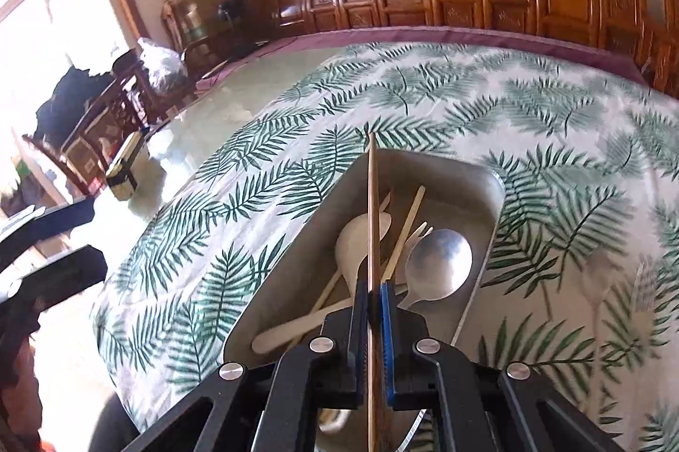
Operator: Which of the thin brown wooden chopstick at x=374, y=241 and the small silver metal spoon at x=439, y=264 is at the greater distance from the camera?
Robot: small silver metal spoon
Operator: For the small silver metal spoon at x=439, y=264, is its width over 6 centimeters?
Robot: no
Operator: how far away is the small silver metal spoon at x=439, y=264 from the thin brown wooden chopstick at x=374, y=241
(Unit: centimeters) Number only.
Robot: 6.1
